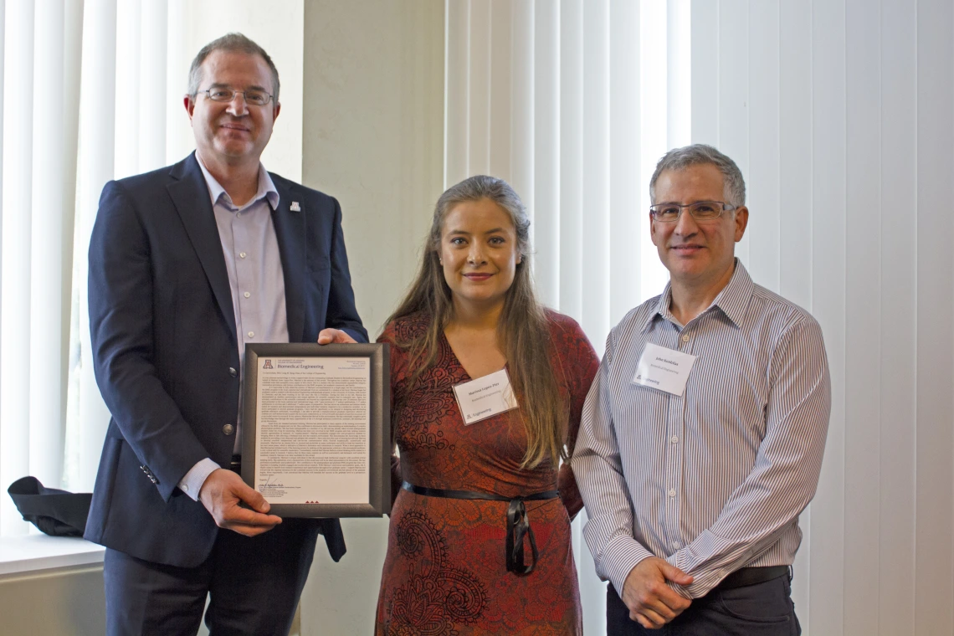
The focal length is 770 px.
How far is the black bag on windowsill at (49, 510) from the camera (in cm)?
261.5
